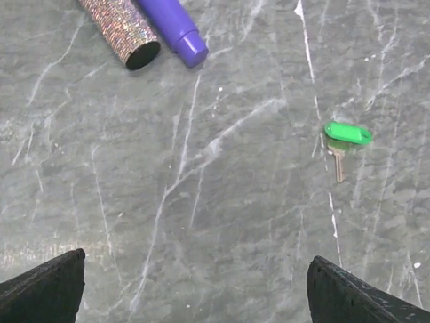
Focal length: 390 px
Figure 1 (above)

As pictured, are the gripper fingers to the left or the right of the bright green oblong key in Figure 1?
left

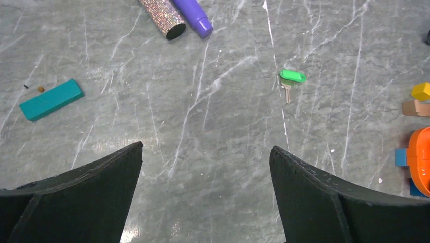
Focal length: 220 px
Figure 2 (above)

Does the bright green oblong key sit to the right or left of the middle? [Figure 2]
right

